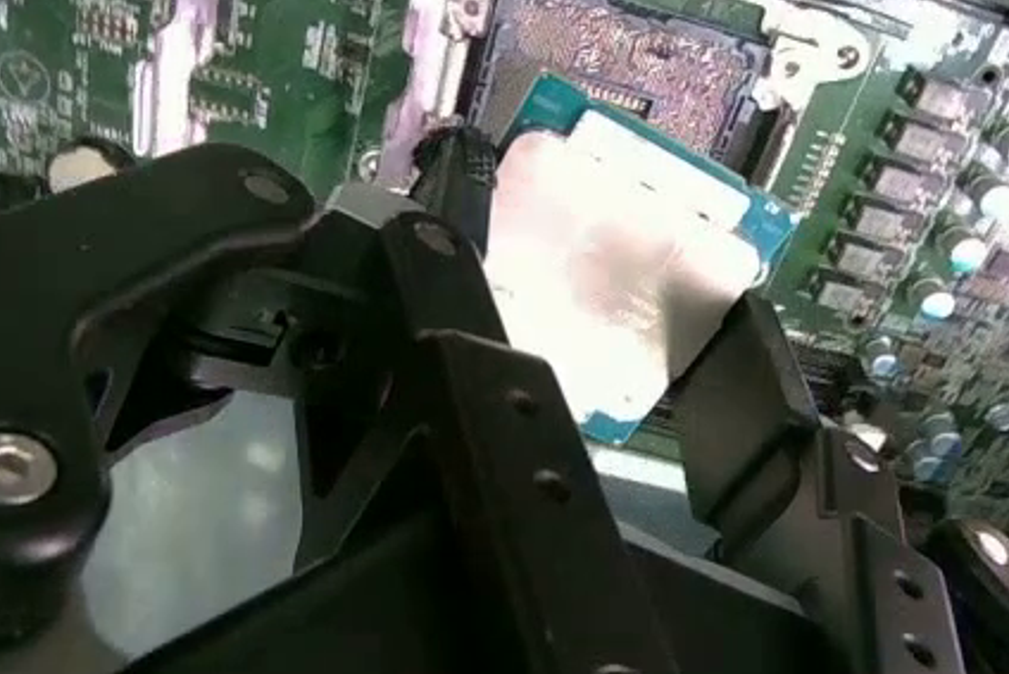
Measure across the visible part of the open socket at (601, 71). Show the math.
Actual span ≈ 6.4 cm
Edges: (473, 50), (757, 98)
Span in pixels = √((757 − 473)² + (98 − 50)²) = 288 px
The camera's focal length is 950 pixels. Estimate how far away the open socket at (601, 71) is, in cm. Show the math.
Distance from the camera = focal length × actual span / span in pixels = 950 × 6.4 / 288 = 21.1 cm
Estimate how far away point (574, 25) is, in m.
0.203
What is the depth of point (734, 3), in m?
0.201
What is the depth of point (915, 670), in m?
0.084
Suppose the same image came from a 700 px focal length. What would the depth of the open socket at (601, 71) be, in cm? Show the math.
Distance from the camera = focal length × actual span / span in pixels = 700 × 6.4 / 288 = 15.6 cm
